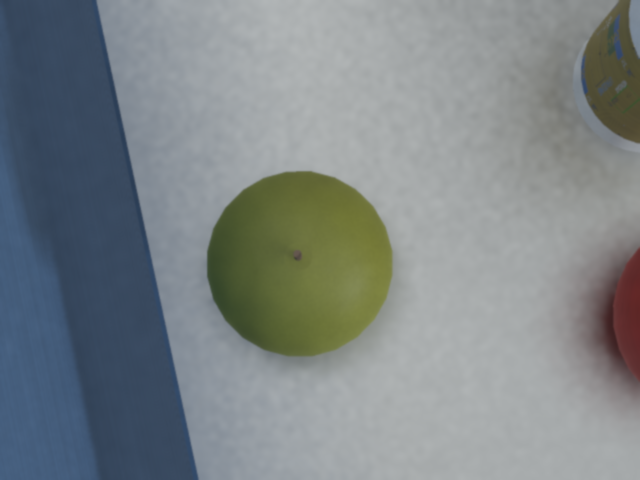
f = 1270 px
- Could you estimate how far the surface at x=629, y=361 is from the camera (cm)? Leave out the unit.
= 41.3
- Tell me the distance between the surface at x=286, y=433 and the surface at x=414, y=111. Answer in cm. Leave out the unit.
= 12.4
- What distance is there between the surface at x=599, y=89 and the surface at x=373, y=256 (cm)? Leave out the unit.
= 9.6
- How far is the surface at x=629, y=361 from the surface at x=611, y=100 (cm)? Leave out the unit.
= 8.6
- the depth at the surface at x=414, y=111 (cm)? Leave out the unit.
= 45.7
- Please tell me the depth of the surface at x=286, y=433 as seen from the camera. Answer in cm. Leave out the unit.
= 44.6
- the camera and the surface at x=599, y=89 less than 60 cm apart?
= Yes
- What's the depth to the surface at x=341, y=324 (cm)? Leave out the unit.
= 40.3
